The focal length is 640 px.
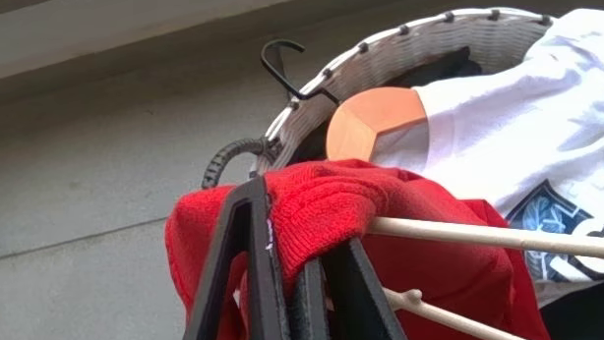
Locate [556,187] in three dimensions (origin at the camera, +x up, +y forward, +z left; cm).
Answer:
(-1.5, 54.9, -20.3)

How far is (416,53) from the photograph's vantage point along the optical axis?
0.634 metres

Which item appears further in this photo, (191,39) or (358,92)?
(191,39)

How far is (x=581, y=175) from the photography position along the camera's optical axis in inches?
21.69

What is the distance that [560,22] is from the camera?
0.578m

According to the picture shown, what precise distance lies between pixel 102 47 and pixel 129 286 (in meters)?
0.344

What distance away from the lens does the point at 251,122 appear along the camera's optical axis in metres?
0.951

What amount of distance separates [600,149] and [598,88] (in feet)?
0.160

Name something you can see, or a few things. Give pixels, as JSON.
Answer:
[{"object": "garment", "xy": [455, 277]}, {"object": "off-white wire hanger", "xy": [585, 245]}]

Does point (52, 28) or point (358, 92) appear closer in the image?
point (358, 92)

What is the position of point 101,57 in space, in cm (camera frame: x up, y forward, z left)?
(16.6, 93.0, 29.5)

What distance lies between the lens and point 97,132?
0.959 meters

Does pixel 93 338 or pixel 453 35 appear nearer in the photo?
pixel 453 35

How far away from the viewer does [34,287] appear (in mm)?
897

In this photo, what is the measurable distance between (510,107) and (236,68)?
50.0 cm

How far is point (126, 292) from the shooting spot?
2.914 feet

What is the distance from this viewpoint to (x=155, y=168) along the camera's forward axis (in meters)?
0.938

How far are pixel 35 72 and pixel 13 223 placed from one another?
23.0 centimetres
